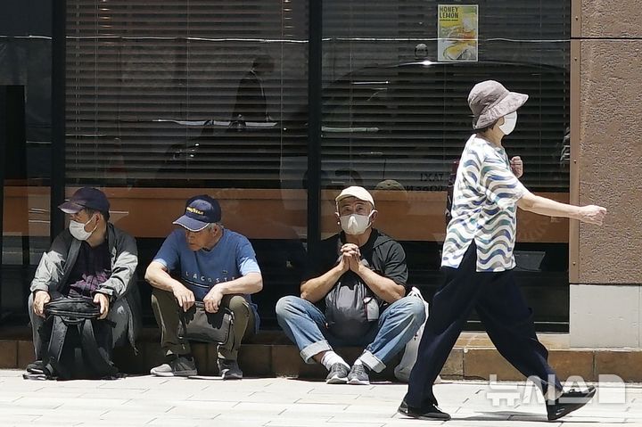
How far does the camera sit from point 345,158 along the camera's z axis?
61.6ft

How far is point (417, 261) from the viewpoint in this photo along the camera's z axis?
18656 mm

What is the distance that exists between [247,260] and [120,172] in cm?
214

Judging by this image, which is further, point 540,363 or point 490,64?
point 490,64

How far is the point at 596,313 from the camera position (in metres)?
17.2

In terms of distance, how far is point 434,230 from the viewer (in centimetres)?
1861

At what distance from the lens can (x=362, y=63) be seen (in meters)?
18.7

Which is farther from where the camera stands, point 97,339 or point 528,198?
point 97,339

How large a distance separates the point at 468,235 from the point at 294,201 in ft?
16.1

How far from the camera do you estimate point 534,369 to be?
14.2 metres

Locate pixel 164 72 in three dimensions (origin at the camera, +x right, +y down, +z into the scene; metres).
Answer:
(-1.14, -1.03, 19.11)

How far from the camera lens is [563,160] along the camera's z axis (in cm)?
1823

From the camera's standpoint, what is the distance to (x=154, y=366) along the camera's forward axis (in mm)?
17828

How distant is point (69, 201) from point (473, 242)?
4.36 metres

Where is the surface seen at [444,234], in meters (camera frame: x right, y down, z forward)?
(0.88, 0.15, 18.56)

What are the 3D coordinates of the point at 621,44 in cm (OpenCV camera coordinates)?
(195, -110, 1702)

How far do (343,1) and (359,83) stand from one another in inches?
23.5

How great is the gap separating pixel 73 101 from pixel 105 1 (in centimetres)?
78

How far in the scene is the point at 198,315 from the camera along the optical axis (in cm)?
1711

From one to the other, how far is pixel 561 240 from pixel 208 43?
2.98 meters

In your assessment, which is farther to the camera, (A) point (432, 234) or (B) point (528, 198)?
(A) point (432, 234)
